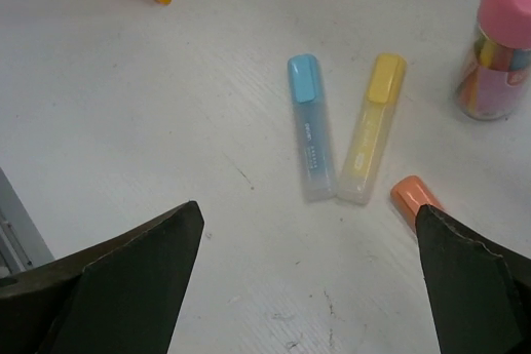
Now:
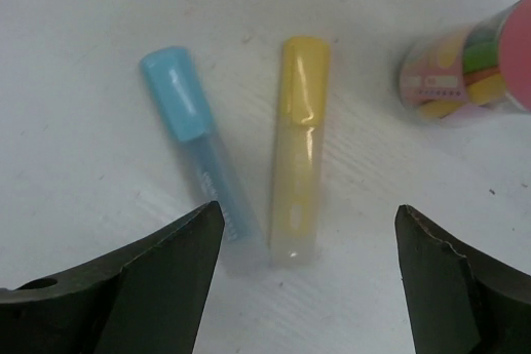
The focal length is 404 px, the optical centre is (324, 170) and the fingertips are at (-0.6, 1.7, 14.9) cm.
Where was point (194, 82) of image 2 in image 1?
[315, 72]
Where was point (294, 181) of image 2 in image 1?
[363, 137]
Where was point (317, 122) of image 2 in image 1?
[386, 103]
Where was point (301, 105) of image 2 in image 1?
[377, 90]
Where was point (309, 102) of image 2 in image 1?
[383, 89]
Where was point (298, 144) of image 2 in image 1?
[371, 114]
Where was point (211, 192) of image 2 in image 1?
[307, 135]
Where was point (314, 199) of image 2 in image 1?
[377, 155]
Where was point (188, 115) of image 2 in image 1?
[305, 88]
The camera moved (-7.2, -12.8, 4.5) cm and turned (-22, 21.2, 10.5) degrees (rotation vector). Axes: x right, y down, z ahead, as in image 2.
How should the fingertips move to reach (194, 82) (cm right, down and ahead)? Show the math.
In image 1: (315, 72)
Lens distortion: small
Without the rotation = (315, 72) rotated by (22, -21.2, -10.5) degrees = (94, -121)
Shift in y = -121 − 82 = -203 px
Pixels from centre = -121 − 170 = -291 px
Depth = (focal length × move down − pixels from centre × move ahead) / shift = (404 × (-12.8) − (-291) × 4.5) / (-203) = (-5171.2 − (-1309.5)) / (-203) = -3861.7 / (-203) = 19.0 cm
Right of the camera = (x − centre x) × depth / focal length = (194 − 324) × 19.0 / 404 = -6.1 cm
Down from the camera = (y − centre y) × depth / focal length = (82 − 170) × 19.0 / 404 = -4.1 cm
Offset = (right, down, depth) − fingertips = (-6.1, -4.1, 19.0) − (-0.6, 1.7, 14.9) = (-5.5, -5.8, 4.1) cm
If I closed now, would that point be between the fingertips? no
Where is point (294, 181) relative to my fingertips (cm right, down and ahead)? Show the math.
In image 1: (363, 137)
Lens distortion: small
Without the rotation = (363, 137) rotated by (22, -21.2, -10.5) degrees = (181, -32)
Shift in y = -32 − 181 = -213 px
Pixels from centre = -32 − 170 = -202 px
Depth = (focal length × move down − pixels from centre × move ahead) / shift = (404 × (-12.8) − (-202) × 4.5) / (-213) = (-5171.2 − (-909)) / (-213) = -4262.2 / (-213) = 20.0 cm
Right of the camera = (x − centre x) × depth / focal length = (294 − 324) × 20.0 / 404 = -1.5 cm
Down from the camera = (y − centre y) × depth / focal length = (181 − 170) × 20.0 / 404 = 0.5 cm
Offset = (right, down, depth) − fingertips = (-1.5, 0.5, 20.0) − (-0.6, 1.7, 14.9) = (-0.9, -1.2, 5.1) cm
If I closed now, would that point be between the fingertips? no
